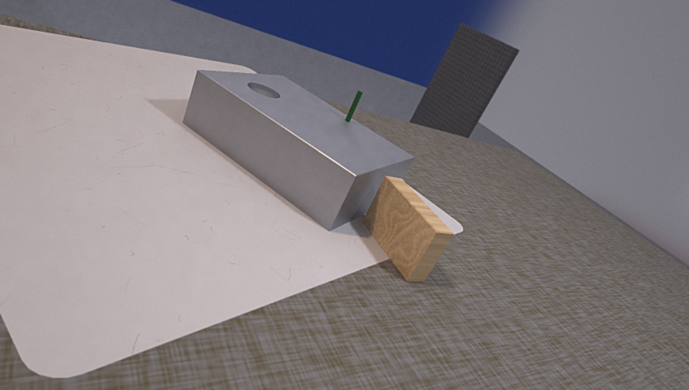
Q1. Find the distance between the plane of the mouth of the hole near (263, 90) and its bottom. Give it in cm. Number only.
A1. 0.4

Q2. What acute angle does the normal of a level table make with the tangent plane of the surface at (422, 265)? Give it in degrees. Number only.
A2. 0

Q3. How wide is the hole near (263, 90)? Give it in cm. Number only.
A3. 3.2

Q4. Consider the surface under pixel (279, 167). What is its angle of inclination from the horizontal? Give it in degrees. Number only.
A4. 90

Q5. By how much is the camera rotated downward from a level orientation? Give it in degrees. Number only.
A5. 24

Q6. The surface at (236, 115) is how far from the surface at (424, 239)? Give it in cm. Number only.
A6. 19.0

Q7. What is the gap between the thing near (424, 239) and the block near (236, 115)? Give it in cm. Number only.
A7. 0.6

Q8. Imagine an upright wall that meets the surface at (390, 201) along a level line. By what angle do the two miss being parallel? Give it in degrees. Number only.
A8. 0

